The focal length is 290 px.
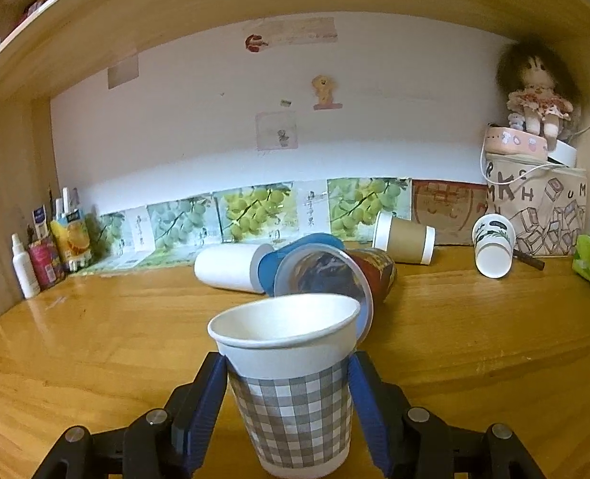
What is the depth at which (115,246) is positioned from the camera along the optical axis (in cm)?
58.2

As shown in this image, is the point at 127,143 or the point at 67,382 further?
the point at 127,143

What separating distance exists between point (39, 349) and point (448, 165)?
69.7 cm

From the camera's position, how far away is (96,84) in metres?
0.475

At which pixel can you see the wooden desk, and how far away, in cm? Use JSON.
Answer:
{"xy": [70, 355], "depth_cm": 23.3}

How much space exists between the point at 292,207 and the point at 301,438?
45.6 centimetres

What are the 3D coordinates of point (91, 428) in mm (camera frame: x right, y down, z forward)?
(-154, 134, 146)

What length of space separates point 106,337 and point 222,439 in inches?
8.06

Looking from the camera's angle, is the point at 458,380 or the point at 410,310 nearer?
the point at 458,380

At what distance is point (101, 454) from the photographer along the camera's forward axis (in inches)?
2.04

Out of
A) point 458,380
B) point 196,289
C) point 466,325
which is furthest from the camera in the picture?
point 196,289

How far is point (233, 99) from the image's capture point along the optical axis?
48.3 centimetres

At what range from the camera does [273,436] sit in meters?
0.100

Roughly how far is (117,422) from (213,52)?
57.1 cm

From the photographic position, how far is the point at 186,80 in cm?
47.4

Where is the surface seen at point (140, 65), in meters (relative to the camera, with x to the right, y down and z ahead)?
(-0.304, -0.367, 0.464)

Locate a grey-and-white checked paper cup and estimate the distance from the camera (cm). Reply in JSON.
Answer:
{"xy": [295, 389], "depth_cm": 9.8}

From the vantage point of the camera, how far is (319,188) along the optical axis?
1.702 feet

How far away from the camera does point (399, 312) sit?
0.274m
